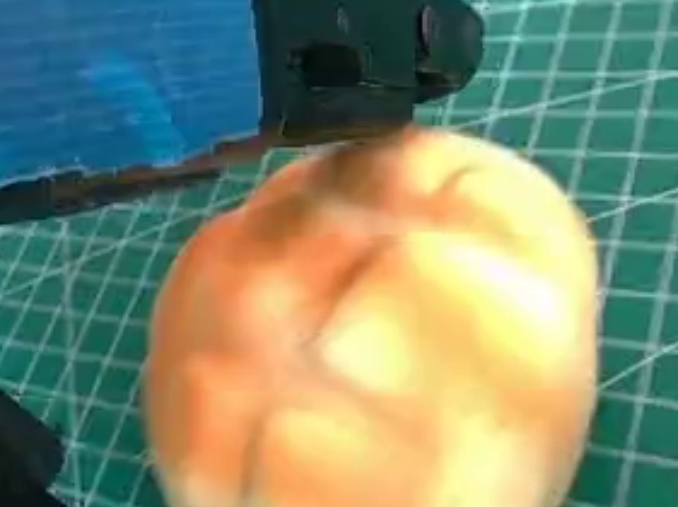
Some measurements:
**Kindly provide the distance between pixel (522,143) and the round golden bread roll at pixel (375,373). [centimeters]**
9 centimeters.

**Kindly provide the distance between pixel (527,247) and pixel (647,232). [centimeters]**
6 centimeters.

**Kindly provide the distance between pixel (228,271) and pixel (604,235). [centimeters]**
8 centimeters.

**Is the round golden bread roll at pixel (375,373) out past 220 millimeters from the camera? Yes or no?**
No.

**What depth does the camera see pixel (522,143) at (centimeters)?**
20 centimeters.

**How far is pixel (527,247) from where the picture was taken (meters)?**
0.13 meters.

